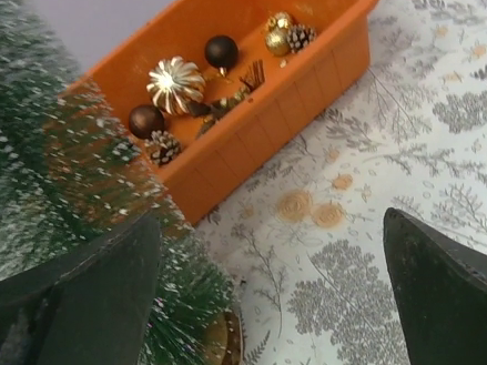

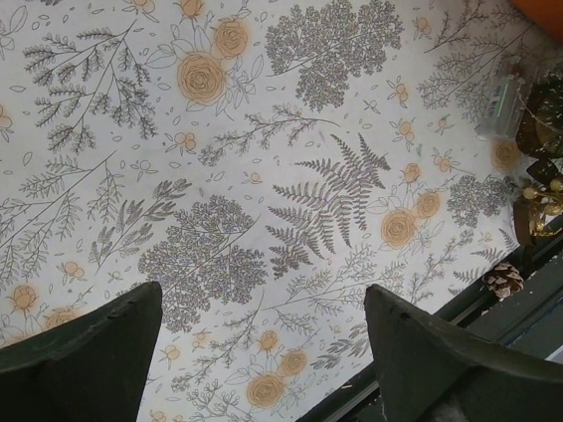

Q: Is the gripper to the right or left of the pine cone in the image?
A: left
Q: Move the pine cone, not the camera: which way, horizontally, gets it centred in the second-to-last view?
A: right
